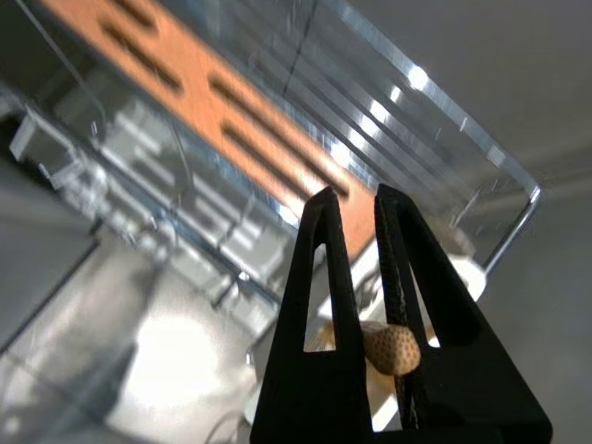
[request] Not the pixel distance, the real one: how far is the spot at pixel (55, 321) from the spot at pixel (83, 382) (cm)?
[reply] 11 cm
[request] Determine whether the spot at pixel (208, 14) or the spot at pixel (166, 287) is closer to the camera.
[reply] the spot at pixel (208, 14)
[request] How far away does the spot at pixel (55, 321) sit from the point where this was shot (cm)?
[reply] 82 cm
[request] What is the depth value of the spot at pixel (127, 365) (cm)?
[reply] 83 cm
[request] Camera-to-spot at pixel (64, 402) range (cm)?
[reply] 83 cm
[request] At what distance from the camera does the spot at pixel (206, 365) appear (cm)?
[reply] 85 cm
